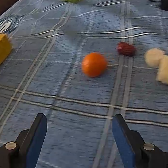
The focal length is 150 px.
Q1. Which has more distance from the camera: the point at column 10, row 38 or the dark red fruit at column 126, row 49?
A. the point at column 10, row 38 B. the dark red fruit at column 126, row 49
A1. A. the point at column 10, row 38

Q2. What's the 3D distance the point at column 3, row 82 to the dark red fruit at column 126, row 49?
A. 8.8 in B. 26.5 in C. 15.3 in D. 46.2 in
A2. A. 8.8 in

Q3. Depth to the point at column 3, row 82, please.
A. 9.8 in B. 14.9 in C. 22.8 in
A3. A. 9.8 in

Q4. So how far away from us is the point at column 102, row 105 in this picture?
A. 0.9 in B. 1.8 in C. 3.6 in D. 7.2 in
A4. D. 7.2 in

Q5. How far are the point at column 9, row 28 and the point at column 33, row 75 from each other?
A. 22.7 in B. 10.5 in
A5. B. 10.5 in

Q6. The point at column 64, row 138 is how far from the camera?
A. 6.5 in B. 16.7 in C. 4.0 in D. 10.4 in
A6. A. 6.5 in

Q7. Say whether the point at column 33, row 75 is located less than 20 in from the camera that shot this.
A. No B. Yes
A7. B. Yes

Q8. Estimate the extra distance from the camera to the point at column 9, row 28 compared with the point at column 132, row 97.
A. 8.7 in B. 18.3 in
A8. A. 8.7 in

